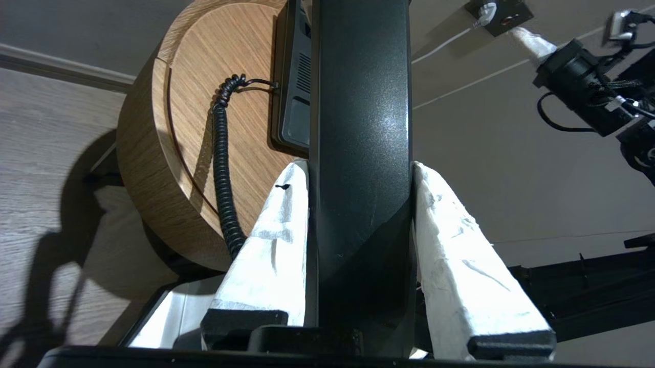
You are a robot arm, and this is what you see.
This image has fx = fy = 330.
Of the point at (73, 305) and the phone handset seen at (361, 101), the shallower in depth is the phone handset seen at (361, 101).
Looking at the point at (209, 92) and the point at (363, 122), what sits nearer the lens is the point at (363, 122).
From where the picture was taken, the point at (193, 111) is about 367 mm away.
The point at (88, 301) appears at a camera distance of 734 mm.
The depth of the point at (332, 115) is 103 mm.
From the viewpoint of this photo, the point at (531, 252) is 895 mm away.
